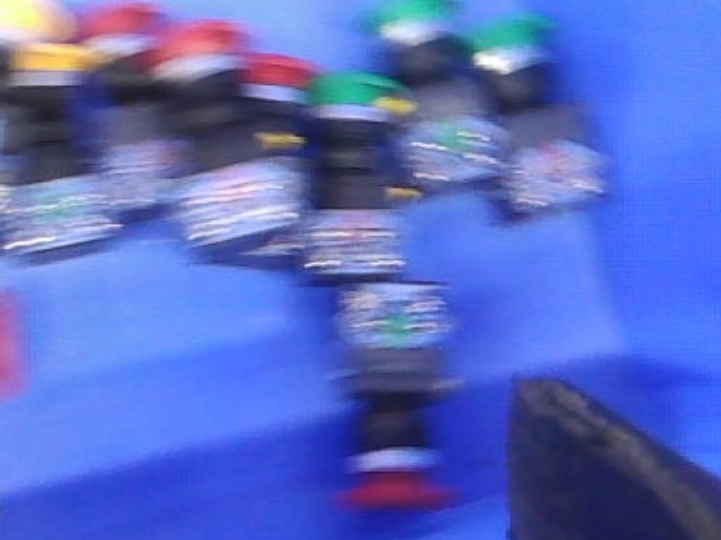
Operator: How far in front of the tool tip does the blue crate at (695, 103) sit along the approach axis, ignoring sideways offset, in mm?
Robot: 207 millimetres from the fingertips.
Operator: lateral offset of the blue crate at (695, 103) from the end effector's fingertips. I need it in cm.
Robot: Estimate: 15.3 centimetres right.
